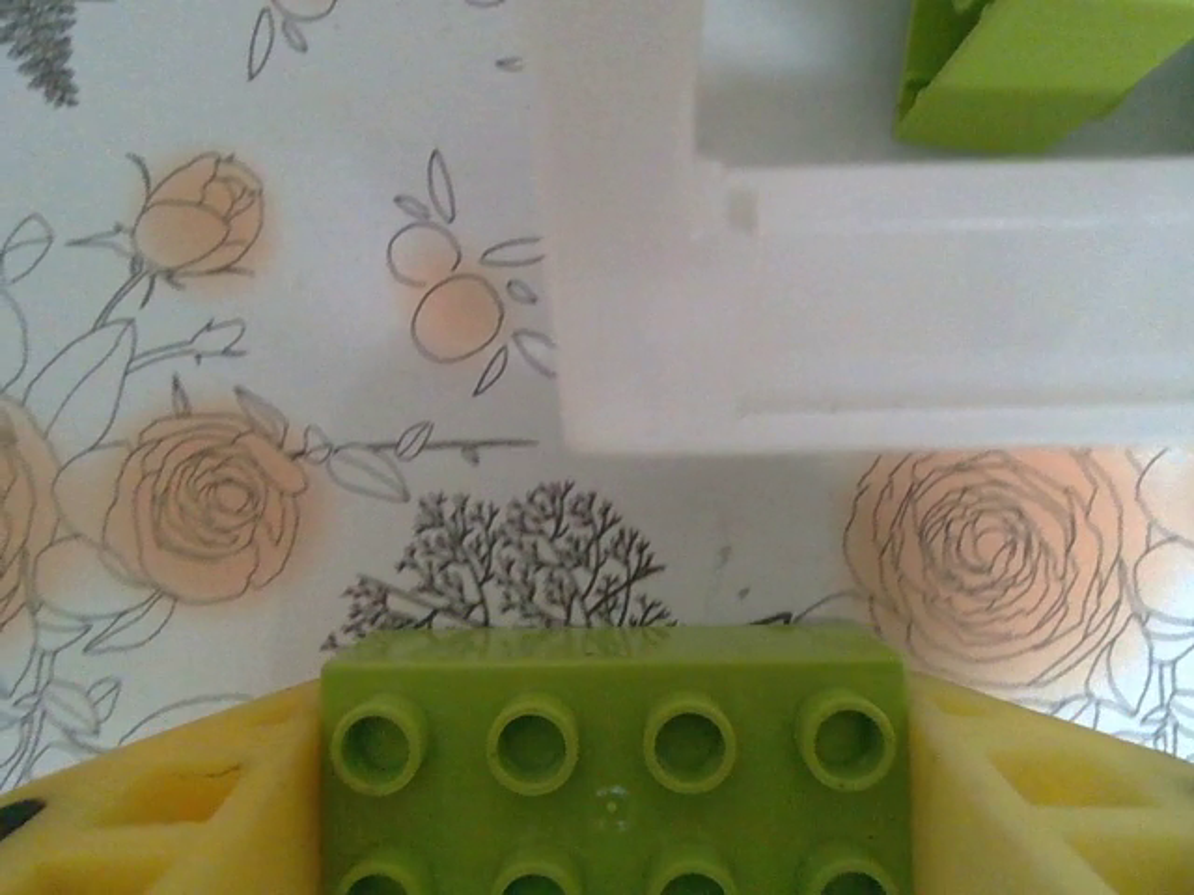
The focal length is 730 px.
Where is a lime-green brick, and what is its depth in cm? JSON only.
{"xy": [1004, 75], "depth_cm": 7.7}
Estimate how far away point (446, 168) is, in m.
0.100
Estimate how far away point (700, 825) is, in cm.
7.5
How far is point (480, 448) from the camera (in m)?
0.098
